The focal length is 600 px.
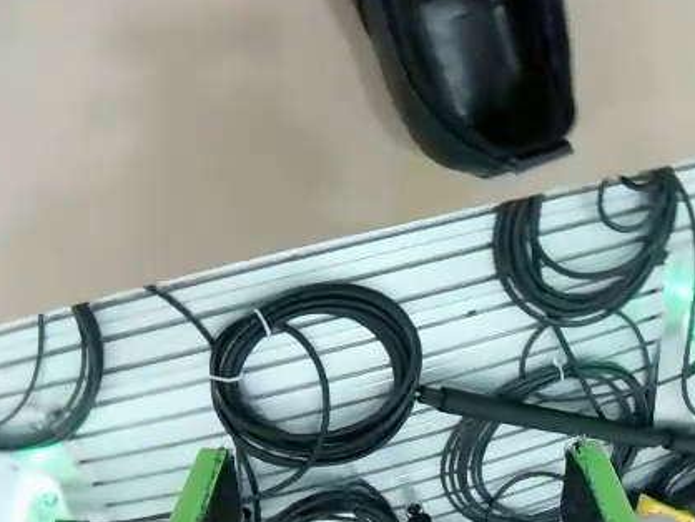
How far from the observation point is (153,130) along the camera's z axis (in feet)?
0.915

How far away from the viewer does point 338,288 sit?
0.479m

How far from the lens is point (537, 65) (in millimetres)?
199

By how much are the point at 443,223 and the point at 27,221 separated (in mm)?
313

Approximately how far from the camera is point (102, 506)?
53.7 centimetres

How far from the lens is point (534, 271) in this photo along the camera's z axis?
0.495 m

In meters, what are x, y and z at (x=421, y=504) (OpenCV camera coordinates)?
(0.076, 0.256, 0.595)

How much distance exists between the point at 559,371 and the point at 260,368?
27.7 centimetres

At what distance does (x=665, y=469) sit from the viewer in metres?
0.626

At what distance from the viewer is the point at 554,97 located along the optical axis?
0.665 ft

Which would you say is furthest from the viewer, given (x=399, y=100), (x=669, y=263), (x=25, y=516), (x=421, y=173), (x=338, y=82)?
(x=669, y=263)

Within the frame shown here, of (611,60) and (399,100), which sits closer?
(399,100)

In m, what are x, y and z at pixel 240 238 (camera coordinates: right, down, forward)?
(-0.055, -0.012, 0.307)

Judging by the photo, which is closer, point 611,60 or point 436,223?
point 611,60

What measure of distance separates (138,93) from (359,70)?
108mm

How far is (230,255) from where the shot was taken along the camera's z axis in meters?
0.311

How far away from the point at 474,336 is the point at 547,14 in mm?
367

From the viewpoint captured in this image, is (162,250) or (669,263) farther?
(669,263)

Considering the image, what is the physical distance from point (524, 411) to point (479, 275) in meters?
0.140

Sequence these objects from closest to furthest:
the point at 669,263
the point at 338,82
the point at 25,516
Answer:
the point at 338,82, the point at 25,516, the point at 669,263

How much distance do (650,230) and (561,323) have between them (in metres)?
0.122

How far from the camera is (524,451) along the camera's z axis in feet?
1.910

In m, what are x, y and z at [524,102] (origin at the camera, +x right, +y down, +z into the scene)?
(0.063, -0.058, 0.205)
